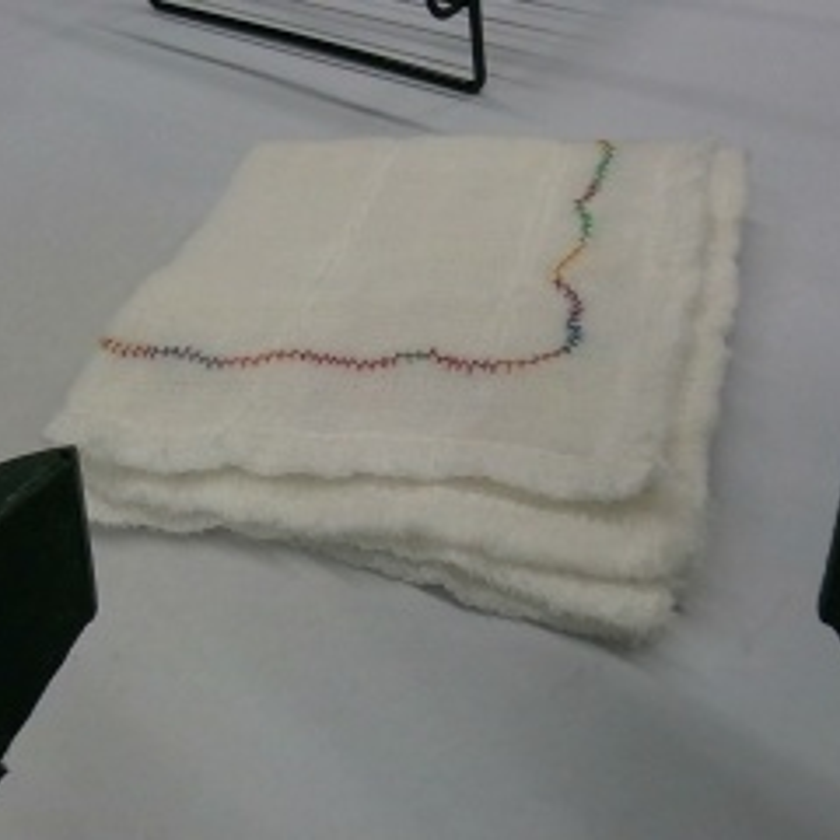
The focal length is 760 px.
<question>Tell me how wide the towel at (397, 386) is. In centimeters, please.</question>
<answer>14.5 centimeters.</answer>
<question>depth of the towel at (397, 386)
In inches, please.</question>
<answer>6.7 inches.</answer>
